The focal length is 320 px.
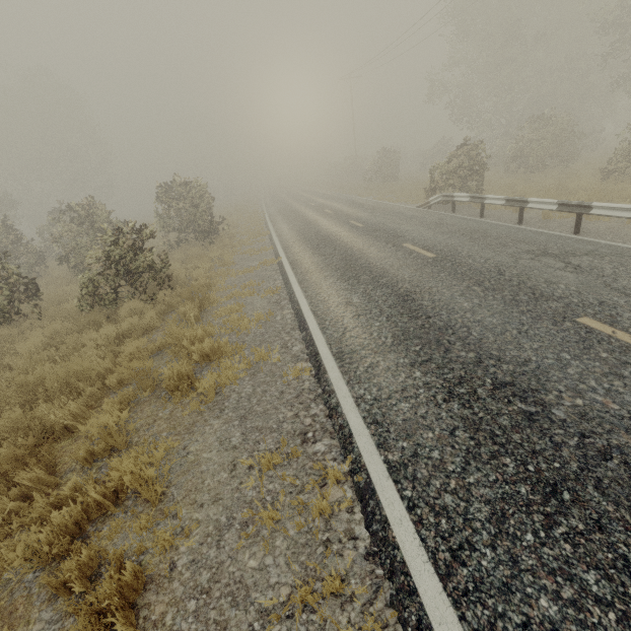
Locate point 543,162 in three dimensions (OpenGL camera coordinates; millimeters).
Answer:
(12871, 8634, -18487)

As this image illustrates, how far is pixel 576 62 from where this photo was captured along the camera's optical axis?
2539 centimetres

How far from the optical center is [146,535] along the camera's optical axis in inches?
122

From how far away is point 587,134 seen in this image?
25019mm

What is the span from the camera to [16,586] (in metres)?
2.90

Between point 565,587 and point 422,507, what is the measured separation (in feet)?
3.17

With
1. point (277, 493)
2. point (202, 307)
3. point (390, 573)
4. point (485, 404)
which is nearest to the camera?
point (390, 573)

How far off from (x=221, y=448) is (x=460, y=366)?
3198 millimetres

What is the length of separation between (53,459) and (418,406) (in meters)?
5.02

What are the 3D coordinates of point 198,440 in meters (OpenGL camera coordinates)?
(-1.50, -1.61, -4.15)

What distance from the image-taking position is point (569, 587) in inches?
82.6

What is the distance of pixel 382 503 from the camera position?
2.87 meters

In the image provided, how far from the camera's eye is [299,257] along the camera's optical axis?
11.1 metres

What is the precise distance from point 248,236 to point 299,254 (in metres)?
7.39

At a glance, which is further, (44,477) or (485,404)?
(44,477)

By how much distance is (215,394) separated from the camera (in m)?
5.01

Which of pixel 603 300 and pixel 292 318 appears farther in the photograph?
pixel 292 318

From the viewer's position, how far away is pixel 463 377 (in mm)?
4057

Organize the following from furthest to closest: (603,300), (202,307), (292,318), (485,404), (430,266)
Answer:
(202,307) → (430,266) → (292,318) → (603,300) → (485,404)

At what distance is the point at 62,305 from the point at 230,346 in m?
7.97
